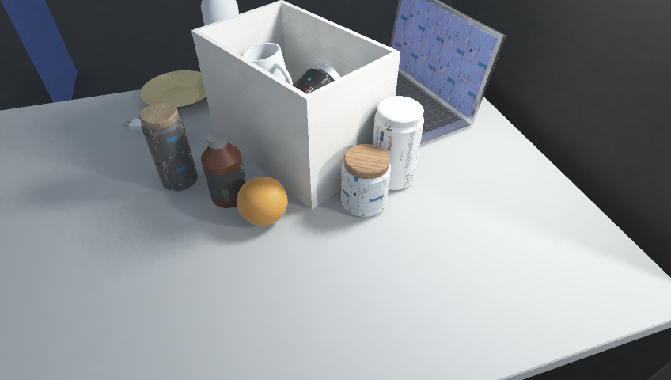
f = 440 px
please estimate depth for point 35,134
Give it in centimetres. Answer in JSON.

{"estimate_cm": 90.1}

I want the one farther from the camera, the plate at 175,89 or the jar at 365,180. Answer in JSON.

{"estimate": "plate"}

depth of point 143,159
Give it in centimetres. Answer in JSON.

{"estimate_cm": 84.7}

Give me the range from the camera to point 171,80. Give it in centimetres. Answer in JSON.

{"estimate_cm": 103.3}

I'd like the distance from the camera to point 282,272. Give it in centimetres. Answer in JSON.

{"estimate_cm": 65.9}

